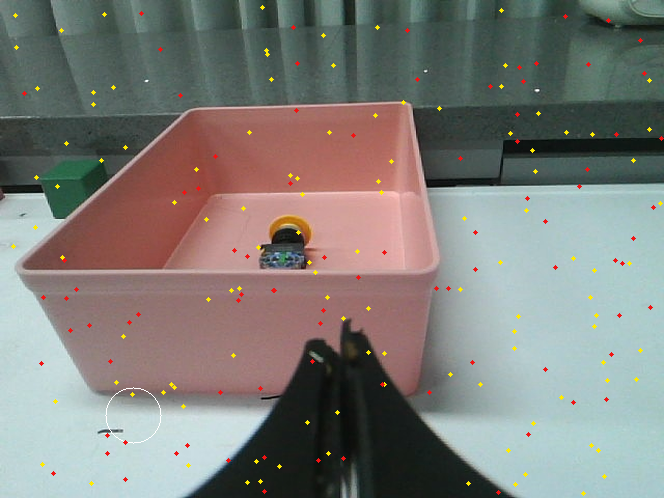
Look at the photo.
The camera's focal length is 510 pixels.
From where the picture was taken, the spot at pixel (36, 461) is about 301 mm away.
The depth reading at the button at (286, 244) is 432 mm.
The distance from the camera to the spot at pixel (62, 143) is 606 mm.
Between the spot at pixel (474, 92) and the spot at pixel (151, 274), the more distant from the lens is the spot at pixel (474, 92).
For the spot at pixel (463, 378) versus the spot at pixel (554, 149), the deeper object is the spot at pixel (554, 149).
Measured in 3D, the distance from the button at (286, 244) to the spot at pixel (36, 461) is 225 mm.
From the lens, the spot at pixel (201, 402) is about 331 mm away.
